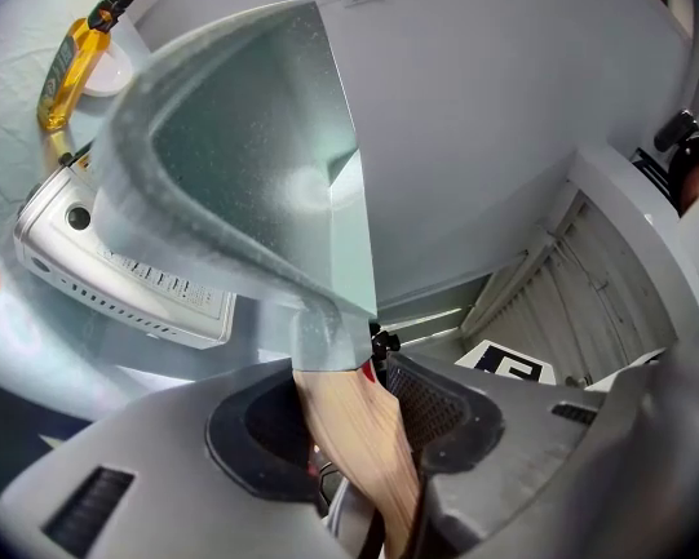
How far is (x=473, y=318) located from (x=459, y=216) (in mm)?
3330

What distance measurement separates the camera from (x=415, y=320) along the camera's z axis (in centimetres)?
322.5

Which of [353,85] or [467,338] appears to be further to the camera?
[467,338]

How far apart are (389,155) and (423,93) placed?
250 mm

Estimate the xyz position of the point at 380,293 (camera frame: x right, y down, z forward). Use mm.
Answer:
(259, 121, 1621)

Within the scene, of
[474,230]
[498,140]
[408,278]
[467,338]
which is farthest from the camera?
[467,338]

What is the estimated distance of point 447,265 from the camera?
141.8 centimetres

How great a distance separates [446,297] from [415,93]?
8.501 ft

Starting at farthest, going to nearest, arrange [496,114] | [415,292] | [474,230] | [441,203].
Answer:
[415,292] > [474,230] > [441,203] > [496,114]

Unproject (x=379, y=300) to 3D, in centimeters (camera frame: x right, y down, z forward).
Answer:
(26.5, 18.7, 173.1)

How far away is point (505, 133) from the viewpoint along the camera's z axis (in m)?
0.552

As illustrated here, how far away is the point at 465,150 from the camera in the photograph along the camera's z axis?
63.0 cm

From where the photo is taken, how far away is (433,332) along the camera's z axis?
173.70 inches

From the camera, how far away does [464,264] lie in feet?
4.776

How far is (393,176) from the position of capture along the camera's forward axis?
716 mm

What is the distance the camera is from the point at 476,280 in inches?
90.96

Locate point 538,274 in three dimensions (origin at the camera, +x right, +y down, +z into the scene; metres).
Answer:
(2.042, -0.013, 1.605)

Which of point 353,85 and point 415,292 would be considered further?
point 415,292

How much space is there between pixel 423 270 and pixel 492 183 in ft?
2.533

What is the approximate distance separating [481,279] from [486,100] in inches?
92.15

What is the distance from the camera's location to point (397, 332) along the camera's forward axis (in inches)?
143.19

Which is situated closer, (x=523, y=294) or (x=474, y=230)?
(x=474, y=230)

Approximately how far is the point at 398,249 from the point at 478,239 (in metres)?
0.617
